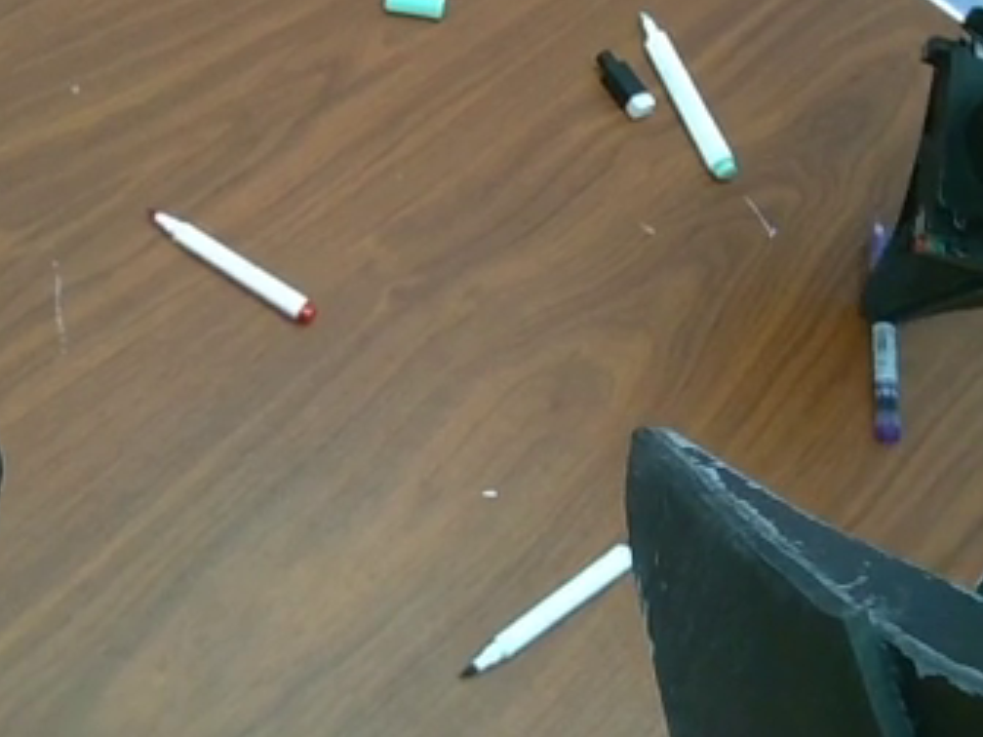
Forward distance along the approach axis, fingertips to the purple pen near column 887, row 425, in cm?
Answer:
20
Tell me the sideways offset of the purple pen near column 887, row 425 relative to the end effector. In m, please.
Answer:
0.24 to the right
